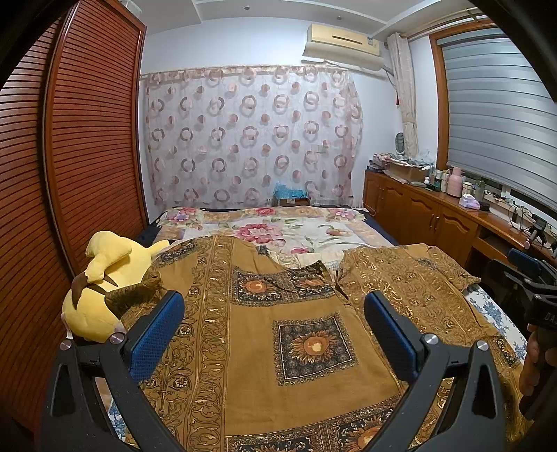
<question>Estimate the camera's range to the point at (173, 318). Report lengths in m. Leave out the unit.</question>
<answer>0.093</answer>
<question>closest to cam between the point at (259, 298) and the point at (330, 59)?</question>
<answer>point at (259, 298)</answer>
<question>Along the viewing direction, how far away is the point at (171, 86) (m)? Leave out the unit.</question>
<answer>1.595</answer>
